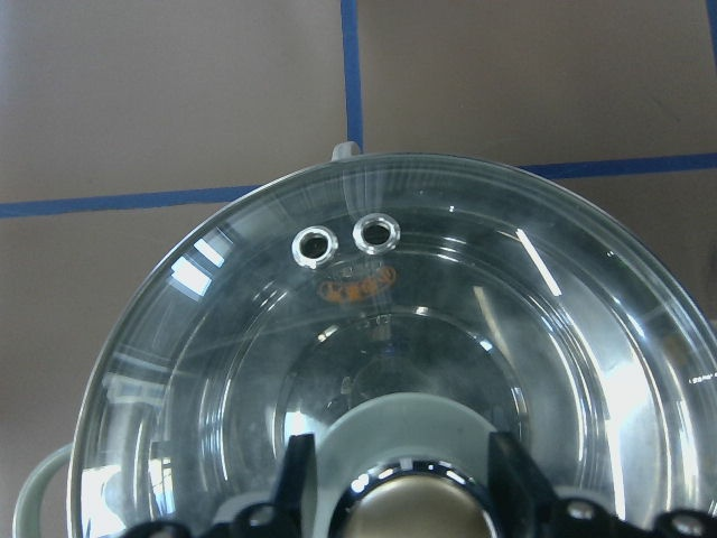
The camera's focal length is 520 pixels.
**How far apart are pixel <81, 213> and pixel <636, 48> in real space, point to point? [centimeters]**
37.6

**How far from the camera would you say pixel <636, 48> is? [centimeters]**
33.5

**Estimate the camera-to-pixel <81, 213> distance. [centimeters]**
33.5

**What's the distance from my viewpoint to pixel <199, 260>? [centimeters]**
20.5

